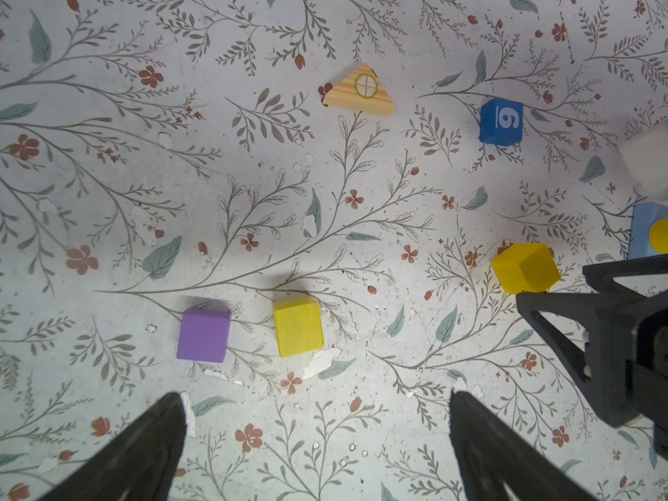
[request] From the camera's view, can you rule out the purple cube at (203, 334) being to the right of the tower?
[reply] yes
[request] Suppose the lens faces south horizontally: is the tower more to the west or east of the image centre?
[reply] west
[request] Moving a pointer leftward across the image, is the tan triangle reached after the purple cube at (203, 334)?
[reply] no
[request] Rotate this image 180 degrees: would the tower then appear higher than the tan triangle?
[reply] yes
